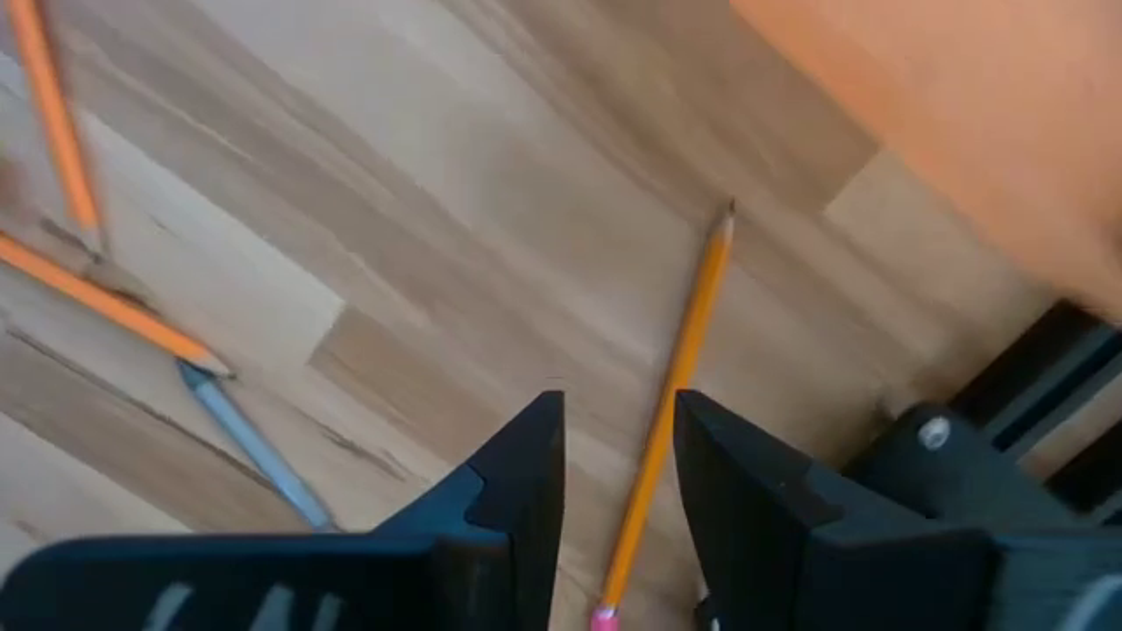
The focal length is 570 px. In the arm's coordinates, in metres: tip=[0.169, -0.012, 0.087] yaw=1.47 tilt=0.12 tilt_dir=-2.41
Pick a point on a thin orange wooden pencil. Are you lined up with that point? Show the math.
Thin orange wooden pencil: pixel (714, 262)
Where the gripper would land: (628, 292)
Offset right in the picture ≈ 0.030 m
Offset up in the picture ≈ 0.012 m
Picture right, in the arm's axes = (cos(yaw), sin(yaw)) = (cos(1.47), sin(1.47)) = (0.101, 0.995)
Picture up, in the arm's axes = (-sin(yaw), cos(yaw)) = (-0.995, 0.101)
Move = offset right × picture right + offset up × picture up = 0.030 × (0.101, 0.995) + 0.012 × (-0.995, 0.101) = (-0.009, 0.031) m
Target = tip + move = (0.169, -0.012) + (-0.009, 0.031) = (0.160, 0.019) m
Distance to move = √((-0.009)² + 0.031²) = 0.032 m
Lined up (within 0.02 m)? 0.032 ≥ 0.02, so no
